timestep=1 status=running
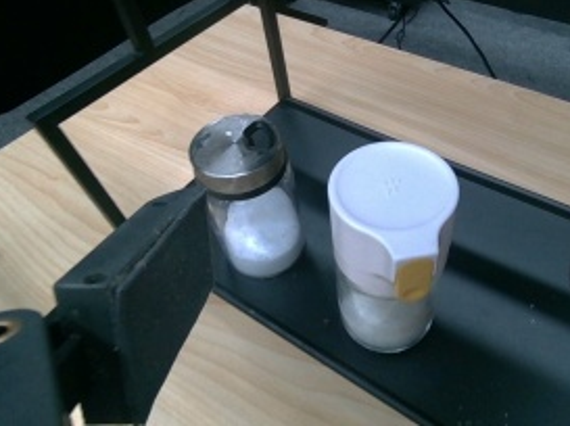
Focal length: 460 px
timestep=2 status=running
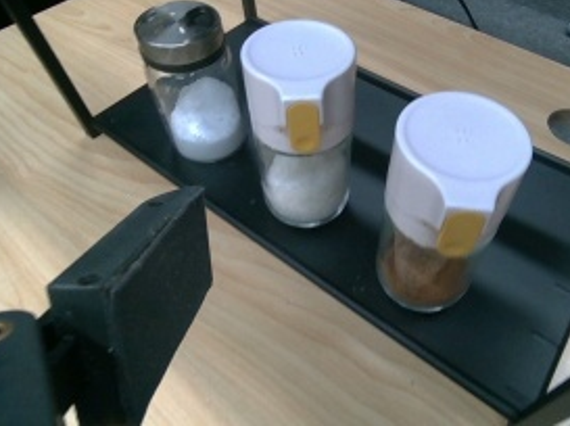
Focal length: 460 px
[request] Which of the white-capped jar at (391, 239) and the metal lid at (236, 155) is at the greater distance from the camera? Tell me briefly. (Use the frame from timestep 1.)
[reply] I think the metal lid.
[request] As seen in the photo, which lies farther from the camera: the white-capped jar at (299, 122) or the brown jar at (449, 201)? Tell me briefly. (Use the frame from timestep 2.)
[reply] Farther: the white-capped jar
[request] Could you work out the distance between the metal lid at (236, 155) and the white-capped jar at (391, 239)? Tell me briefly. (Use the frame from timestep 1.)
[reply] ~11.3 cm
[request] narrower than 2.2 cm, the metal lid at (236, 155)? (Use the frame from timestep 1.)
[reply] No
